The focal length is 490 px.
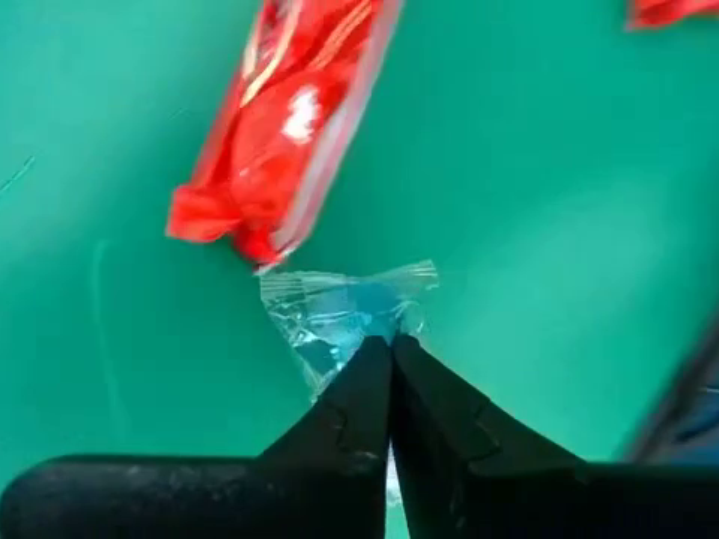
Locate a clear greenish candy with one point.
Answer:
[346,307]

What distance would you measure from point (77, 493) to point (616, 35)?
17.3 cm

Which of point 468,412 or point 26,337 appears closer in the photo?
point 468,412

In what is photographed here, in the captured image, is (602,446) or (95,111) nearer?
(95,111)

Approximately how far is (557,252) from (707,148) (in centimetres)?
6.6

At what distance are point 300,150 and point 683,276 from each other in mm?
148

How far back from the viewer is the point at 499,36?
135 mm

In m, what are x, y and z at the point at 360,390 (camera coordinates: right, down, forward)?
(0.000, 0.019, 0.076)

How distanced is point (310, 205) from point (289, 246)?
0.41 inches

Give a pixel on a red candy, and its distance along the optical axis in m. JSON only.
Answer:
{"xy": [286, 120], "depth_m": 0.102}

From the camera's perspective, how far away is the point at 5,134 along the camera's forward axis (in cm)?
9.9

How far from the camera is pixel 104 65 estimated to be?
0.339 feet

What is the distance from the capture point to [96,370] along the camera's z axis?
0.113 metres

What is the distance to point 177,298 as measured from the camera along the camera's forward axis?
0.117 metres

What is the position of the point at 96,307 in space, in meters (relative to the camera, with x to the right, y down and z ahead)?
(-0.062, 0.009, 0.110)

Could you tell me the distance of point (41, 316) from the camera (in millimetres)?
107

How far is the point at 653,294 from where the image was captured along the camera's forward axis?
0.172 metres

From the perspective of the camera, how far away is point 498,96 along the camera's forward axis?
5.44 inches
